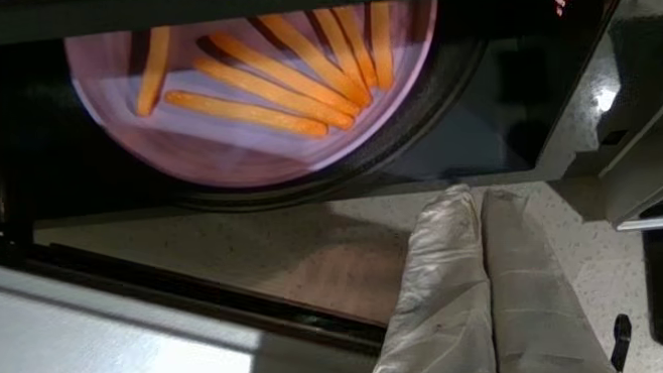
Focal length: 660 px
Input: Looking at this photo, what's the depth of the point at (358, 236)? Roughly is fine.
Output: Maybe 40cm.
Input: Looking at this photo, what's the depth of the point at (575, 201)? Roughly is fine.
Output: Maybe 37cm.
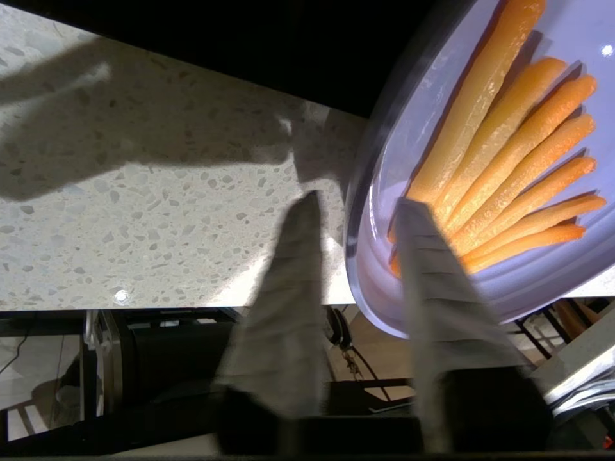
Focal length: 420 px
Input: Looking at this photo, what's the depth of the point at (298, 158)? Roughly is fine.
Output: Maybe 14cm.
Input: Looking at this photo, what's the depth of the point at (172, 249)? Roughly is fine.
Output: Maybe 14cm.
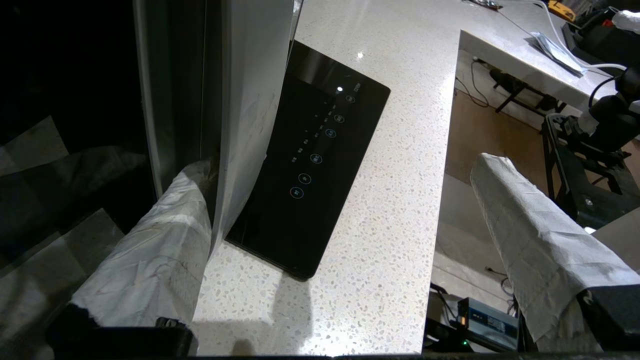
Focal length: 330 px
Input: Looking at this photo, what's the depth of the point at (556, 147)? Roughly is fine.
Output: Maybe 48cm.
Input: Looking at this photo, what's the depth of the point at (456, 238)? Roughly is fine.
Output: Maybe 144cm.
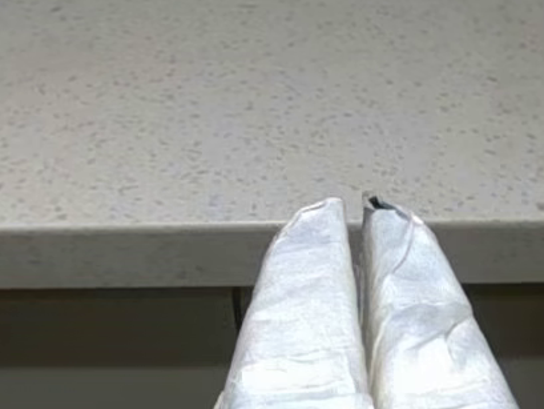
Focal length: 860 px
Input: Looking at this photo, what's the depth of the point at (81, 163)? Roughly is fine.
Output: Maybe 39cm.
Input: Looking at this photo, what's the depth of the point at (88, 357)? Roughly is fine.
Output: Maybe 44cm.
